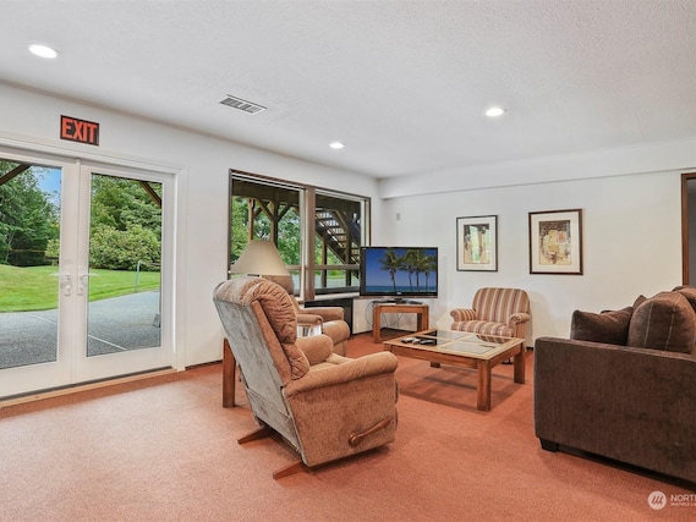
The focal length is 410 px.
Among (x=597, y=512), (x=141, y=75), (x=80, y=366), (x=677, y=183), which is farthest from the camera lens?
(x=677, y=183)

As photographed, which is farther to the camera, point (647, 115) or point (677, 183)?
point (677, 183)

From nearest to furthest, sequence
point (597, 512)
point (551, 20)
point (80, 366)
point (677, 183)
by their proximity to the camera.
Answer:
point (597, 512), point (551, 20), point (80, 366), point (677, 183)

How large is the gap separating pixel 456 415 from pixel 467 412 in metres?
0.11

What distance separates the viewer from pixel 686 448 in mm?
1990

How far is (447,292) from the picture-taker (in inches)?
241

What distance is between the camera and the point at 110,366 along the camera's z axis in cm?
374

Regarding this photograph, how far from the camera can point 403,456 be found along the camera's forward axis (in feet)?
7.76

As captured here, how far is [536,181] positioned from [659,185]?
1.28 meters

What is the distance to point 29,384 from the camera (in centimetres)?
329

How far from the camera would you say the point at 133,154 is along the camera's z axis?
379 centimetres

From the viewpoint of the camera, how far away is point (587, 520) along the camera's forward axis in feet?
5.89

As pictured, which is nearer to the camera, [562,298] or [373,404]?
[373,404]

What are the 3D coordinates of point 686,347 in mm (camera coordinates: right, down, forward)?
(1769, 453, 2127)

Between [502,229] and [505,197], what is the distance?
1.43 feet

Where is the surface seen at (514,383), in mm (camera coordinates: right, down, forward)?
(1548, 1137, 3789)

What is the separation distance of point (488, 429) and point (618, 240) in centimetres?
329

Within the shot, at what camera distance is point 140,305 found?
3.98 m

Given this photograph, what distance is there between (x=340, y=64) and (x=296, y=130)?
4.84 ft

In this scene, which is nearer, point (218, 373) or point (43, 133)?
point (43, 133)

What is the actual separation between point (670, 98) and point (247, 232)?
13.9ft

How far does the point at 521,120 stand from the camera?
3.87 metres

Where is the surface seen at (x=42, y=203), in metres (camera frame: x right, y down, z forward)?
(-2.54, -0.48, 3.38)
